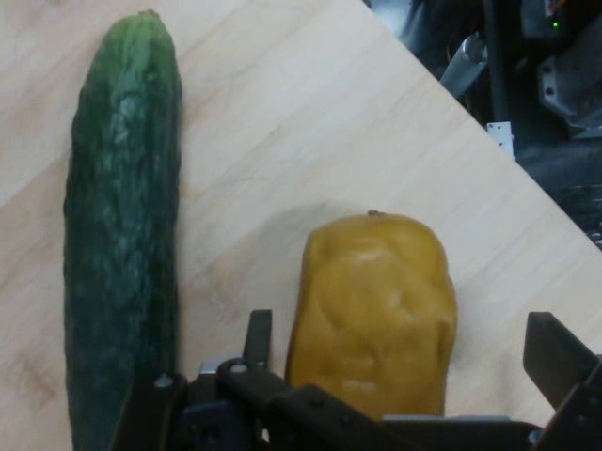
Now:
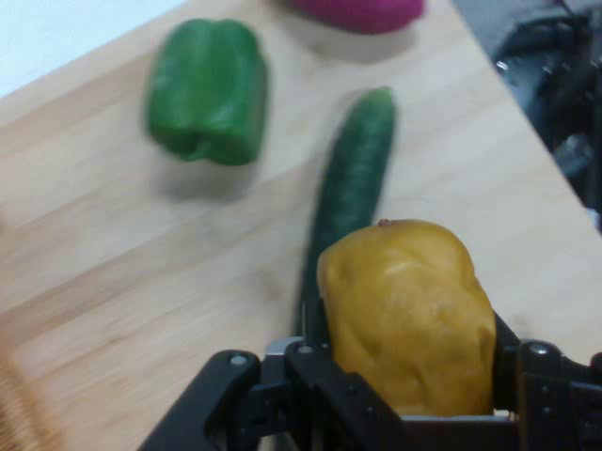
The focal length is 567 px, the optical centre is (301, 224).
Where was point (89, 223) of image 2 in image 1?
out of view
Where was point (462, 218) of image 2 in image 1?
[320, 192]
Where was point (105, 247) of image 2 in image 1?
out of view
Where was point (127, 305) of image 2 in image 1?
out of view
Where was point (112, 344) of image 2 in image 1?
out of view
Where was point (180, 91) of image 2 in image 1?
out of view
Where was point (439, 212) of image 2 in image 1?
[285, 191]
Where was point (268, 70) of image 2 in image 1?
out of view
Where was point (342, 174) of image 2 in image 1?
[90, 174]
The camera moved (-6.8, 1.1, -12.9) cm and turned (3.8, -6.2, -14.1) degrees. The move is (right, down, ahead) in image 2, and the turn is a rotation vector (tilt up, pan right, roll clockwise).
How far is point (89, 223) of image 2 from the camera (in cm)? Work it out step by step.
In image 1: out of view, so can't triangulate
Depth by eye ≈ 37.1 cm
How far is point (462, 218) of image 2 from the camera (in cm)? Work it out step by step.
In image 1: (320, 192)
Lens distortion: small
Corrected for the turn = (320, 192) rotated by (-3.8, 6.2, 14.1) degrees = (384, 242)
Parallax in x = 384 − 462 = -78 px
Pixels from centre = 384 − 301 = 83 px
Depth = (focal length × move right − pixels from centre × move ahead) / parallax = (567 × (-6.8) − 83 × (-12.9)) / (-78) = (-3855.6 − (-1070.7)) / (-78) = -2784.9 / (-78) = 35.7 cm
